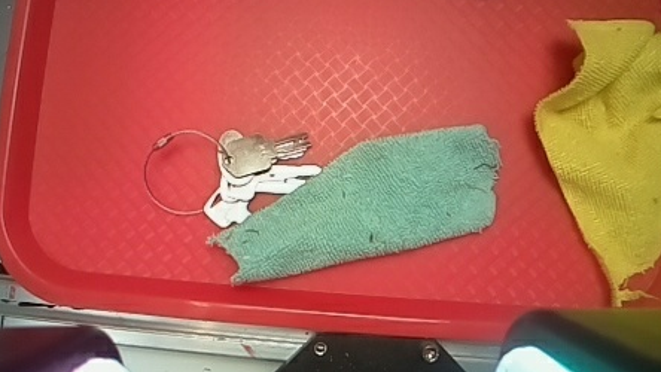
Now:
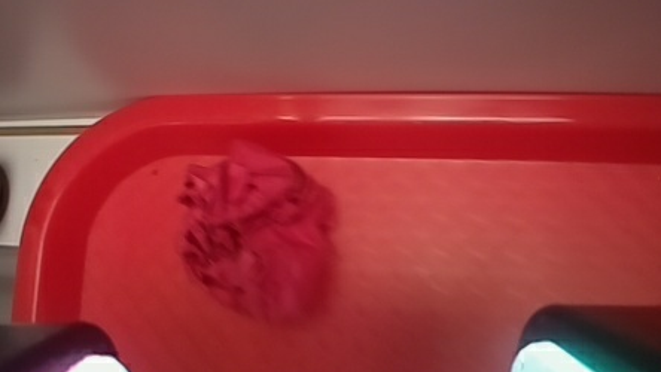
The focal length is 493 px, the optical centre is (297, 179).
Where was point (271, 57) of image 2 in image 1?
out of view
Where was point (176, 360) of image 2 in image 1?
out of view
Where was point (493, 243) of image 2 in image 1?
out of view
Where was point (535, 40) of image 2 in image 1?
out of view
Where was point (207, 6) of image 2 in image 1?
out of view
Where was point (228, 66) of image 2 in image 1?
out of view
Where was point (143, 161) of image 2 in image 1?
out of view
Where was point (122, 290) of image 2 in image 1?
out of view
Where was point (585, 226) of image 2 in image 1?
out of view
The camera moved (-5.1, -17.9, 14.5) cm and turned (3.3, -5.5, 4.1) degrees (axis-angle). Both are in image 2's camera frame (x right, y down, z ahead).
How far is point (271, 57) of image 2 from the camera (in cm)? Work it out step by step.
Same point in image 1: out of view, so can't triangulate
Depth by eye ≈ 16.4 cm
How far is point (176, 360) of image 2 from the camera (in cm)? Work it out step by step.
Same point in image 1: out of view, so can't triangulate
Depth by eye ≈ 17.2 cm
